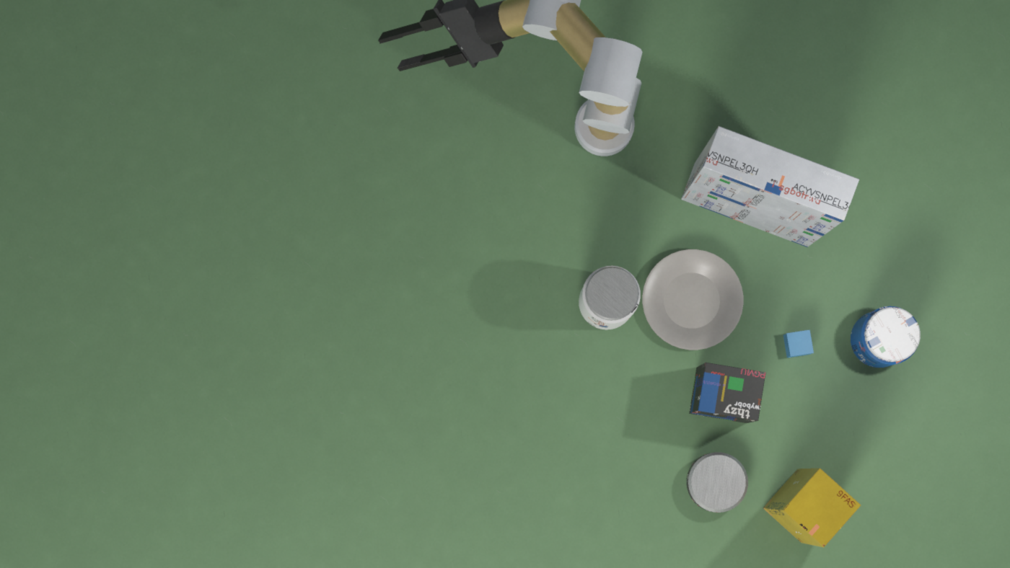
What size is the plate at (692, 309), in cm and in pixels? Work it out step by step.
Physical size ~ 14.4 cm
Edge pixels: (692, 249), (692, 349)
Size in the image = 349 - 249 = 100 px
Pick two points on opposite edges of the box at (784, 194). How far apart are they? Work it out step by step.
Physical size ~ 21.3 cm
Edge pixels: (696, 161), (844, 217)
Size in the image = sqrt((844 - 696)**2 + (217 - 161)**2) = 158 px
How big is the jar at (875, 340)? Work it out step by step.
Physical size ~ 10.4 cm
Edge pixels: (852, 350), (917, 324)
Size in the image = sqrt((917 - 852)**2 + (350 - 324)**2) = 70 px
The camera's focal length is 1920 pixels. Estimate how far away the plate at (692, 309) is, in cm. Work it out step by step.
Depth = focal length * physical size / size in the image = 1920 * 14.4 / 100 = 276.5 cm
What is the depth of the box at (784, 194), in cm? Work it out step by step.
Depth = focal length * physical size / size in the image = 1920 * 21.3 / 158 = 258.8 cm
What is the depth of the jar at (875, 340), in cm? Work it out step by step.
Depth = focal length * physical size / size in the image = 1920 * 10.4 / 70 = 285.3 cm
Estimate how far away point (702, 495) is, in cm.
271.5
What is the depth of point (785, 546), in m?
2.743
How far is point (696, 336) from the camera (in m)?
2.762
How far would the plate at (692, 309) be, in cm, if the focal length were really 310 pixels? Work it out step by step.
Depth = focal length * physical size / size in the image = 310 * 14.4 / 100 = 44.6 cm
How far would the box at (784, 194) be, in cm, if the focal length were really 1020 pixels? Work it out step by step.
Depth = focal length * physical size / size in the image = 1020 * 21.3 / 158 = 137.5 cm
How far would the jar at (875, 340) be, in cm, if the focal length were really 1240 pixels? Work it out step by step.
Depth = focal length * physical size / size in the image = 1240 * 10.4 / 70 = 184.2 cm
